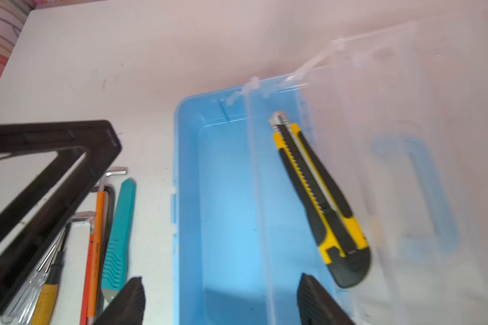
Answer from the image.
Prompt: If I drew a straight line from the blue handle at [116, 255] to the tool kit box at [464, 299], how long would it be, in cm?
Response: About 39.6 centimetres

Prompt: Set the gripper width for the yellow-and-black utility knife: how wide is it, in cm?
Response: About 3.5 centimetres

